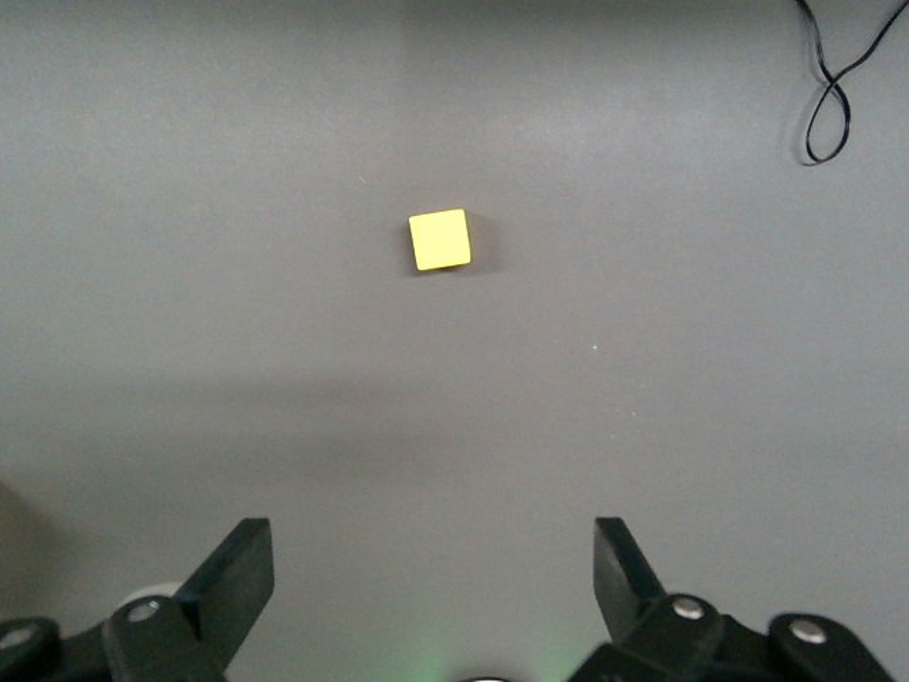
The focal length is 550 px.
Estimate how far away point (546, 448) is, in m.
0.607
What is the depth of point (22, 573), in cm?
66.4
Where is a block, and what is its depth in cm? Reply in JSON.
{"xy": [439, 239], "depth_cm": 50.7}
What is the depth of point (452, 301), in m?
0.573
